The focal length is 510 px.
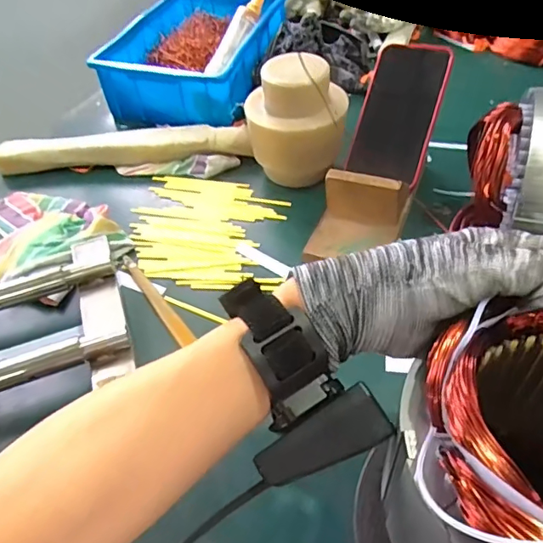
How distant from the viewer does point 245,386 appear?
24.8 cm

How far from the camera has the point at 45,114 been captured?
62.98 inches

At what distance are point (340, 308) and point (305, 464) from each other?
0.08 metres

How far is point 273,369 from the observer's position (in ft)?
0.81

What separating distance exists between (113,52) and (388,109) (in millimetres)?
412

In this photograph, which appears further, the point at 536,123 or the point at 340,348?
the point at 536,123

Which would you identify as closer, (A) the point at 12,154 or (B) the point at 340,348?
(B) the point at 340,348

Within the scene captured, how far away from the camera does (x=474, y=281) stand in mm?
243

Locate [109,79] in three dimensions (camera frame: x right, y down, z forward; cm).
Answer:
(-21.7, -25.6, 69.0)

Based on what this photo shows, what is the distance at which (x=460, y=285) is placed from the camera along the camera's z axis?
0.25 meters

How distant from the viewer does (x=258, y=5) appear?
0.76 meters

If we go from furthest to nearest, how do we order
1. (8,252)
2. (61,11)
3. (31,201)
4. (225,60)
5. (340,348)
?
1. (61,11)
2. (225,60)
3. (31,201)
4. (8,252)
5. (340,348)

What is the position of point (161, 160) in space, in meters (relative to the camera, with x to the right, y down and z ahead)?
(-0.139, -0.139, 0.646)

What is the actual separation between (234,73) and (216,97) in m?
0.05

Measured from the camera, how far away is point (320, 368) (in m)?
0.26

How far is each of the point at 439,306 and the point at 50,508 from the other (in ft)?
0.64

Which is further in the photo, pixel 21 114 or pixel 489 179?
pixel 21 114

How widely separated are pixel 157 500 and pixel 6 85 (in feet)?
5.06

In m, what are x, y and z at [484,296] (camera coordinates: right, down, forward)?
(0.101, 0.012, 0.244)

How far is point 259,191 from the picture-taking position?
0.63 m

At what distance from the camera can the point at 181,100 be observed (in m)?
0.68

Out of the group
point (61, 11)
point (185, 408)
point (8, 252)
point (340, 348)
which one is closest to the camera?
point (185, 408)

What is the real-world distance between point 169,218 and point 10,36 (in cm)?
115.6
